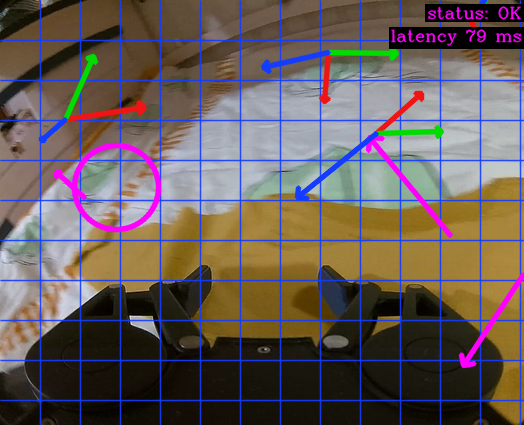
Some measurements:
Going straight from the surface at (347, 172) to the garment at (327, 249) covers 9.0 cm.
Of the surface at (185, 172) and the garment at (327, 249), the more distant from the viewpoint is the surface at (185, 172).
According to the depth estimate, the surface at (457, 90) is 27.0 cm from the camera.
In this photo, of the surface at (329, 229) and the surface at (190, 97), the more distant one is the surface at (190, 97).
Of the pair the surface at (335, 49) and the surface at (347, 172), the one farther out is the surface at (335, 49).
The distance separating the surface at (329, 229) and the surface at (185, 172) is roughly 27.8 cm.
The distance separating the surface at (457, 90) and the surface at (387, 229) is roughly 32.6 cm.
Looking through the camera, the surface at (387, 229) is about 17.5 cm away.
